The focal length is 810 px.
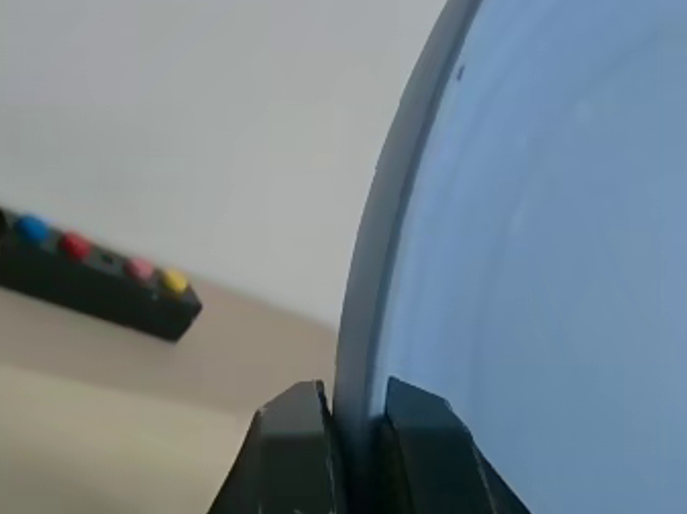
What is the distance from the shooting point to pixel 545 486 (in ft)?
0.432

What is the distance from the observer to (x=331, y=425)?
0.271ft

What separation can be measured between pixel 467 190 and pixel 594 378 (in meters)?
0.046

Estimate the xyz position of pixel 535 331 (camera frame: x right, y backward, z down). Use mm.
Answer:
(30, -130, 12)

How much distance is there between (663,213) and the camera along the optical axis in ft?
0.490

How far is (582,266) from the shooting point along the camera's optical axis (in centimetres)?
13.6

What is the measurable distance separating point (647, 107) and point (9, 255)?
1.455 feet

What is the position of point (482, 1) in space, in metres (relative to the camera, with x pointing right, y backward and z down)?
(0.016, -0.098, -0.029)

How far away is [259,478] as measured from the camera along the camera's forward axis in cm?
7.1

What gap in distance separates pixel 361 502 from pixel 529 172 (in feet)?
0.219

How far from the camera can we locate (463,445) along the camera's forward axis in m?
0.078

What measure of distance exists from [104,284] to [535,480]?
470mm

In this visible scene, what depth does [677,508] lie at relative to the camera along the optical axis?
161 mm

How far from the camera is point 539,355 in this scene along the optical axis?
0.131 meters

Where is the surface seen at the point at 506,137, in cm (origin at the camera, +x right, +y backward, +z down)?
(2.3, -12.2, -1.7)

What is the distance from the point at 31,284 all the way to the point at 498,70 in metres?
0.465

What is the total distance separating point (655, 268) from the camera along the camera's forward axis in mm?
149
